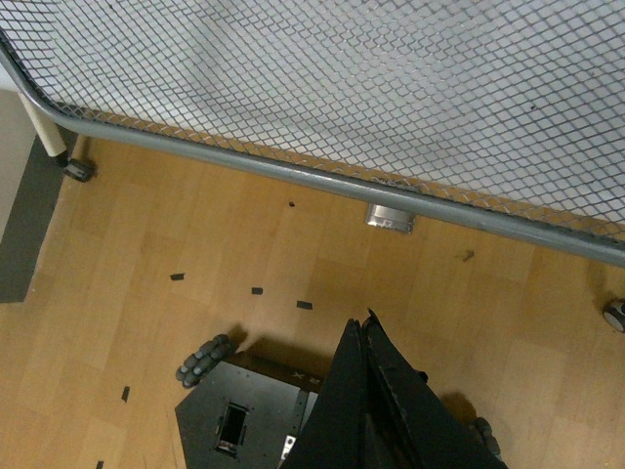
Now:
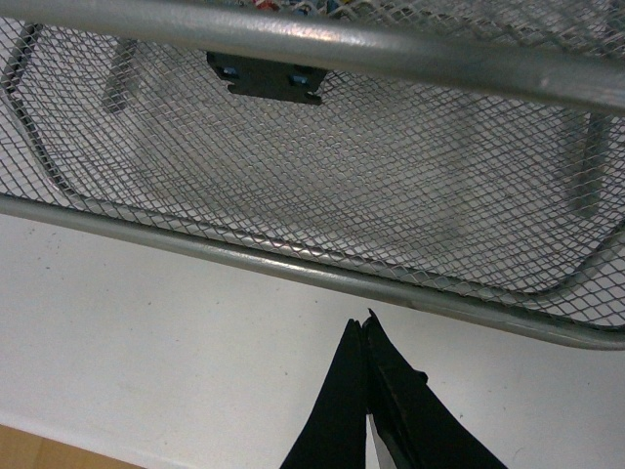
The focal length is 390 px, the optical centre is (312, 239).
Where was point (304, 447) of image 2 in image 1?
on the gripper
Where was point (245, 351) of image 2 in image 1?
[376, 35]
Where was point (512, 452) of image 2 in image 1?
out of view
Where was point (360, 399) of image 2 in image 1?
on the gripper
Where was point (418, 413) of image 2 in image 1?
on the gripper
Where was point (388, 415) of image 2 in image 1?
on the gripper
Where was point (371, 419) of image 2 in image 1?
on the gripper
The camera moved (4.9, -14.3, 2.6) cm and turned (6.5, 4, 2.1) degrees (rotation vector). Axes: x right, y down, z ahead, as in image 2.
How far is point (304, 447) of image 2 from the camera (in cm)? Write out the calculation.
Match in image 1: it moves with the camera, so can't triangulate
Depth by eye ≈ 6.2 cm
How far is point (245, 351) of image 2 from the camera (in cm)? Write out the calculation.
Match in image 1: (376, 35)
Lens distortion: small
Corrected for the turn = (376, 35) rotated by (-6.5, -4, -2.1) degrees = (340, 88)
Disparity in y = 88 − 351 = -263 px
Pixels from centre = 88 − 239 = -151 px
Depth = (focal length × move down − pixels from centre × move ahead) ÷ disparity = (390 × (-14.3) − (-151) × 2.6) ÷ (-263) = (-5577 − (-392.6)) ÷ (-263) = -5184.4 ÷ (-263) = 19.7 cm
